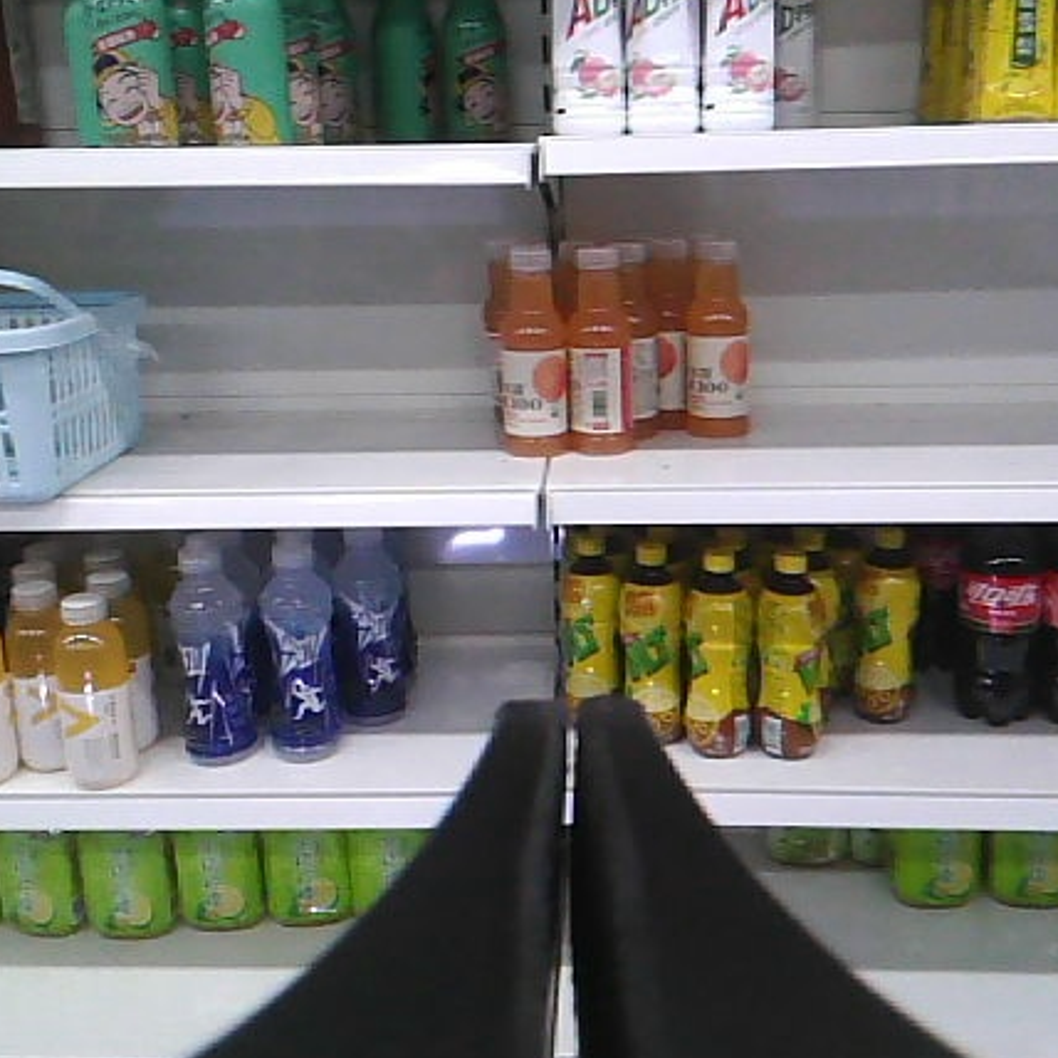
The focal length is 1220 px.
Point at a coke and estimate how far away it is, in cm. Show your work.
Location: (999, 582)
Endpoints: (960, 622), (1036, 627)
Size in the image = √((1036 - 960)² + (627 - 622)²) = 76 px
True size ≈ 6.2 cm
Depth = focal length · true size / size in the image = 1220 · 6.2 / 76 = 99.5 cm
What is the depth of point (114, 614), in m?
1.184
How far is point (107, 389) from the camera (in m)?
1.158
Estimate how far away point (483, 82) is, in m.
1.238
